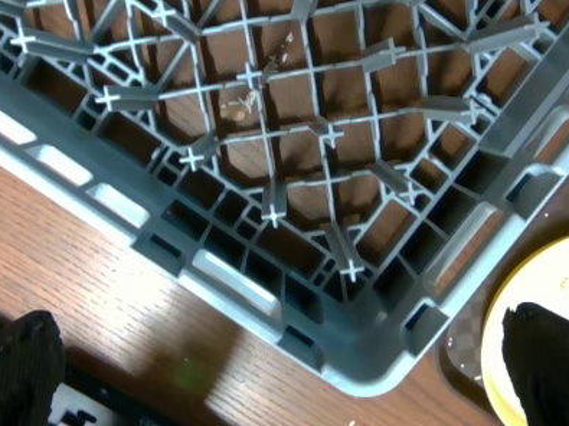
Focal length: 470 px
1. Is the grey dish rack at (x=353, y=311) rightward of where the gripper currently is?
yep
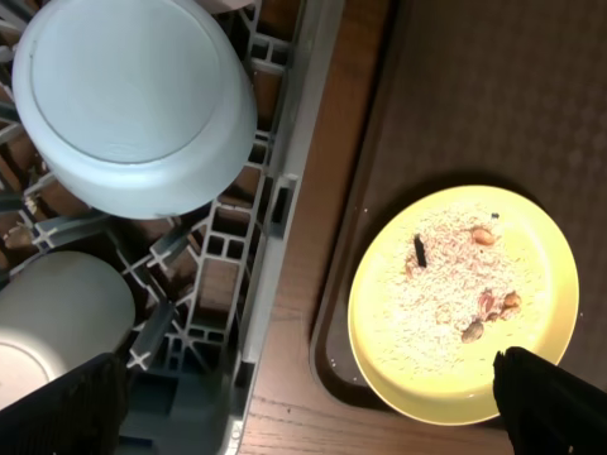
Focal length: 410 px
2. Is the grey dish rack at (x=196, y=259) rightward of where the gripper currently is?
nope
